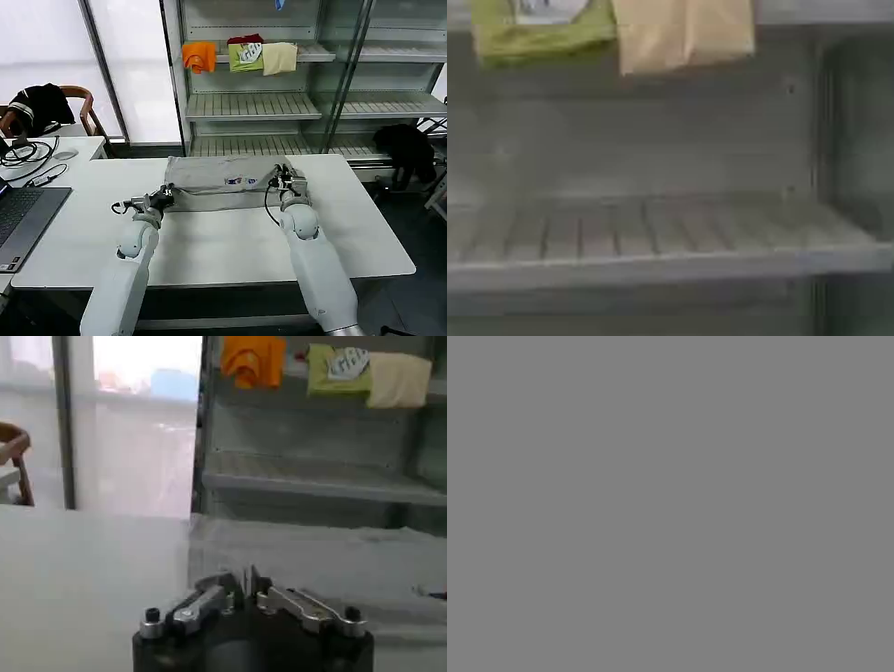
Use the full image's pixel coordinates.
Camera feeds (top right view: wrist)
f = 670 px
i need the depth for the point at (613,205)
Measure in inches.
around 50.3 in
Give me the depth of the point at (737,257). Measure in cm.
around 98.1 cm
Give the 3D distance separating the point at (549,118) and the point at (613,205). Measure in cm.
around 21.0 cm
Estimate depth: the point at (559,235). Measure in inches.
around 42.9 in
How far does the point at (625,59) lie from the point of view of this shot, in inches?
around 36.3 in
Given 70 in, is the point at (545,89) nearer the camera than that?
yes
